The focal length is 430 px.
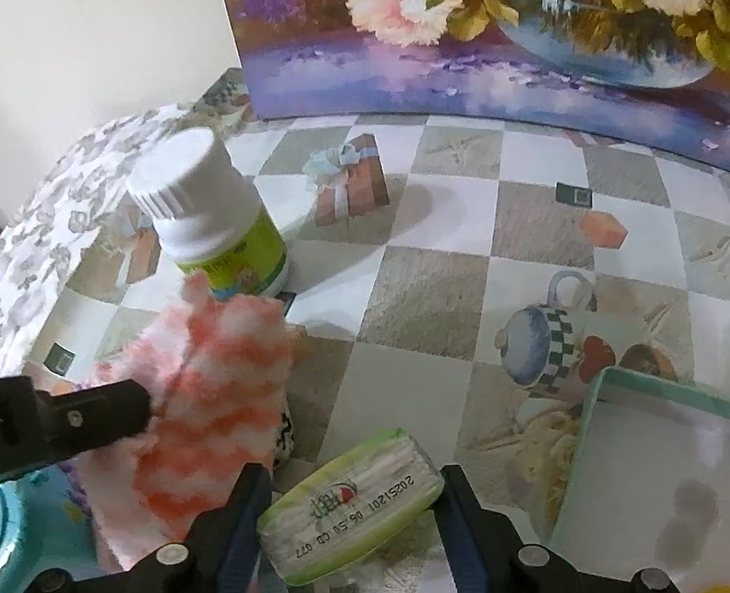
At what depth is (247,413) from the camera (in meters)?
0.135

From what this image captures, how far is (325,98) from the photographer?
0.346 metres

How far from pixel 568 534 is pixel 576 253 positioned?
0.151m

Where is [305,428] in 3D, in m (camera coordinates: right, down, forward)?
(-0.028, 0.063, 0.198)

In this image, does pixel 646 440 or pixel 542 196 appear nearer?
pixel 646 440

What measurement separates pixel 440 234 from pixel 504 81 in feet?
0.488

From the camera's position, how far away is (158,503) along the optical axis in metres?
0.110

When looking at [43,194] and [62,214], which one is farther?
[43,194]

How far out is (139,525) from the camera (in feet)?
0.347

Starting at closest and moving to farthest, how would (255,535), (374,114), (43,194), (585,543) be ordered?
(255,535) < (585,543) < (374,114) < (43,194)

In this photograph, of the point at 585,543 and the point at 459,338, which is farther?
the point at 459,338

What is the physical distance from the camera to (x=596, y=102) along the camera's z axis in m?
0.268

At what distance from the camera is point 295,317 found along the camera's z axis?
9.34 inches

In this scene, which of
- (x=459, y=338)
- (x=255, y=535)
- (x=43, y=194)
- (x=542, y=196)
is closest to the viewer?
(x=255, y=535)

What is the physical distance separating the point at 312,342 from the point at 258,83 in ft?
0.872

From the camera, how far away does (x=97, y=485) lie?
108 millimetres

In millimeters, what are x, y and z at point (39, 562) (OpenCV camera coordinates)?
(-128, 98, 105)

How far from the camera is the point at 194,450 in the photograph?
0.404 ft

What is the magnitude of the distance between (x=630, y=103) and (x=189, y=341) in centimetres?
33.2

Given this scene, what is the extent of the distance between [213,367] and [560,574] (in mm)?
114

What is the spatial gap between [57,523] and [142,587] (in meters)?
0.111

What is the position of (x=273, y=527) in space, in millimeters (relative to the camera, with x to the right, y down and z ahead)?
(-22, 55, 91)

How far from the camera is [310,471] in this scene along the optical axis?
0.184 metres
